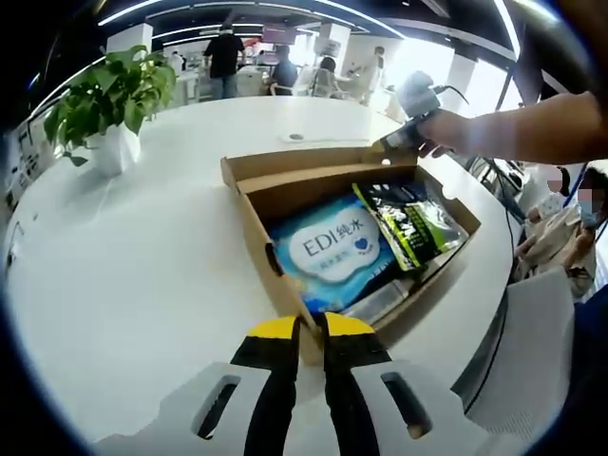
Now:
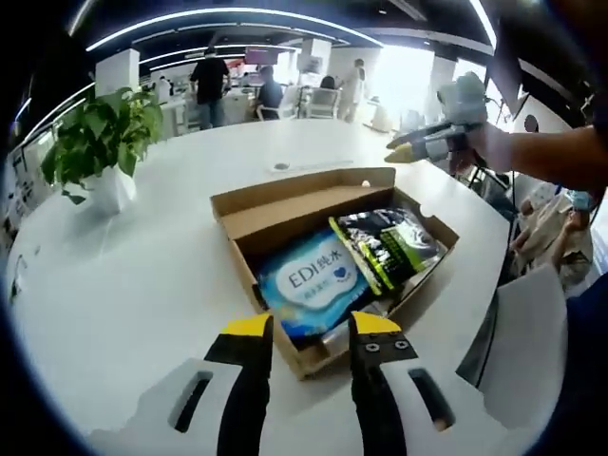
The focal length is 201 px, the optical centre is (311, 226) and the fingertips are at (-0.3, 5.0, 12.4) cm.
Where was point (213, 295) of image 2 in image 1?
[221, 261]
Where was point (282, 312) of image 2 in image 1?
[295, 282]
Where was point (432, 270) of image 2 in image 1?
[455, 253]
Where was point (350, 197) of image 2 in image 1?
[373, 167]
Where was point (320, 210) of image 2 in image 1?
[344, 174]
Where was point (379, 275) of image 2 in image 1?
[405, 250]
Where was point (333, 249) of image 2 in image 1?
[355, 218]
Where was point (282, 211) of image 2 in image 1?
[300, 176]
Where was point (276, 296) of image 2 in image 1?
[289, 265]
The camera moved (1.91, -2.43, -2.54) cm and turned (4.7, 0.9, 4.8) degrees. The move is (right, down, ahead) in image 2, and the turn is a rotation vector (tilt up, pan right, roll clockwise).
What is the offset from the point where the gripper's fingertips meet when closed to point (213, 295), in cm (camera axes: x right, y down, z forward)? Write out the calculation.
Same point in image 1: (221, 261)
Lens distortion: too large to triangulate
Depth ≈ 24.1 cm
Right of the camera ≈ -13.6 cm
Down from the camera ≈ 9.6 cm
Offset = (right, down, depth) − fingertips = (-13.6, 9.6, 24.1) − (-0.3, 5.0, 12.4) = (-13.3, 4.6, 11.7) cm
Between the fingers? no
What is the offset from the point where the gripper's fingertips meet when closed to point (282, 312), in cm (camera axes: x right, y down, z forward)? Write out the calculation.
Same point in image 1: (295, 282)
Lens distortion: too large to triangulate
Depth ≈ 21.6 cm
Right of the camera ≈ -3.4 cm
Down from the camera ≈ 9.9 cm
Offset = (right, down, depth) − fingertips = (-3.4, 9.9, 21.6) − (-0.3, 5.0, 12.4) = (-3.1, 4.9, 9.2) cm
Between the fingers? no
